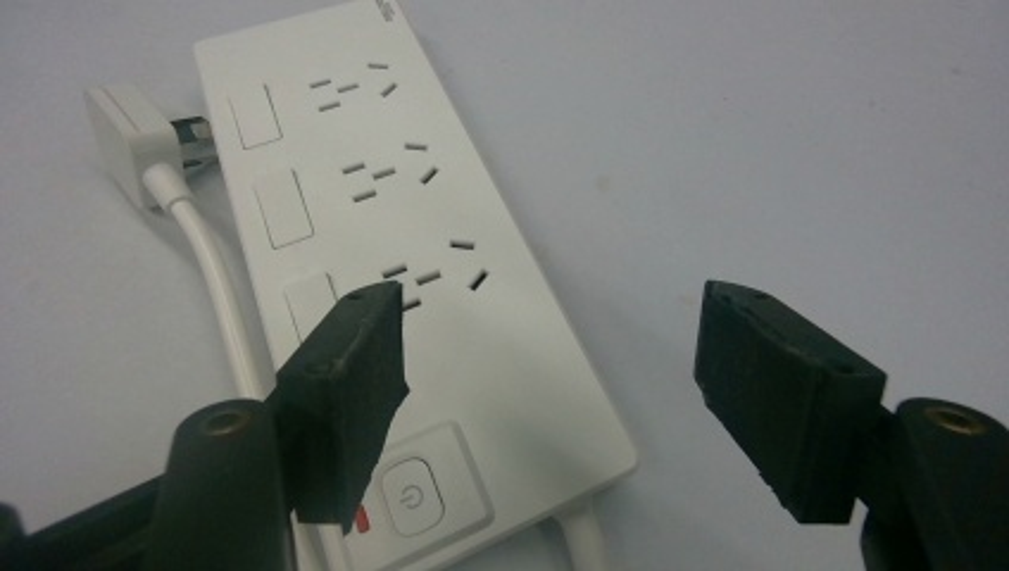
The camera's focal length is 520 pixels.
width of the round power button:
1.4 centimetres
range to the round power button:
13.5 centimetres
